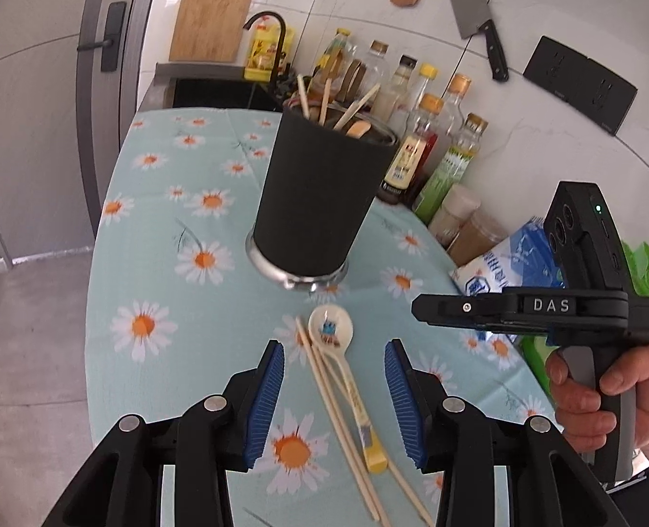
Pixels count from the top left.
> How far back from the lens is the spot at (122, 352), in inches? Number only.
7.7
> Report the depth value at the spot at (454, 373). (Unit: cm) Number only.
28.2
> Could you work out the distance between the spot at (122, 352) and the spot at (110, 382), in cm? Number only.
2.9
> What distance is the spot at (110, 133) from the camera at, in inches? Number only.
34.9
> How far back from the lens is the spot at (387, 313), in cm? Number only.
31.6
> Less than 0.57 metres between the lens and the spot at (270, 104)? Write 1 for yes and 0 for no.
0
